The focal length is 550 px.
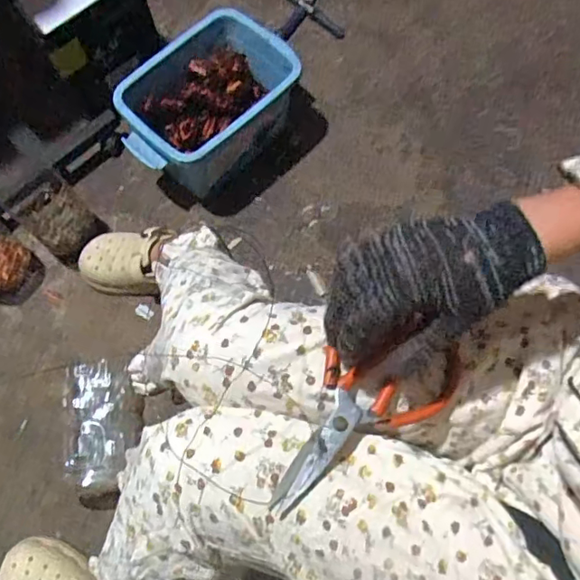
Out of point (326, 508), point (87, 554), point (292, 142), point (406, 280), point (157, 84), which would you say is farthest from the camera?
point (292, 142)

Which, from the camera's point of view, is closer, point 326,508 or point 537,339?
point 326,508

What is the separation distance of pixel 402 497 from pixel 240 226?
23.55 inches

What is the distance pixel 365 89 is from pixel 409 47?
114 mm

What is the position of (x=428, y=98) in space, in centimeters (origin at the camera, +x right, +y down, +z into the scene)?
(25.0, -34.5, 101.9)

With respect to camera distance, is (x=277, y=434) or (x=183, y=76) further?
(x=183, y=76)

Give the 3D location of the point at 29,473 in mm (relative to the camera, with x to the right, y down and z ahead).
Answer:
(-400, 282, 821)

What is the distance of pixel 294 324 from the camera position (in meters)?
0.47

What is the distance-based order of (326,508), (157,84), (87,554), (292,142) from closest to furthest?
(326,508) → (87,554) → (157,84) → (292,142)

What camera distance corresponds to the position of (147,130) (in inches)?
33.09

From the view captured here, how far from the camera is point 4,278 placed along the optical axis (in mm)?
881

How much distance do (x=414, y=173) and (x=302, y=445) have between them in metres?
0.66

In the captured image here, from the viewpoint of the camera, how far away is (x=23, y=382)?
0.84 metres

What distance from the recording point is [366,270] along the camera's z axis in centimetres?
39.3

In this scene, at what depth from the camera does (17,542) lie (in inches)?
30.61

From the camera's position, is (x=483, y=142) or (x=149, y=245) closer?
(x=149, y=245)

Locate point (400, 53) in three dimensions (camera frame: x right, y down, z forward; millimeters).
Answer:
(201, -431, 1029)

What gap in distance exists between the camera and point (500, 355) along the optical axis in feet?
1.54

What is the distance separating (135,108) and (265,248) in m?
0.30

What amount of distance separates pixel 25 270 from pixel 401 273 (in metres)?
0.73

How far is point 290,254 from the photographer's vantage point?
92.1 cm

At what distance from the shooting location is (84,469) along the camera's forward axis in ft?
2.44

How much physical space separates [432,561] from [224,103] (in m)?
0.75
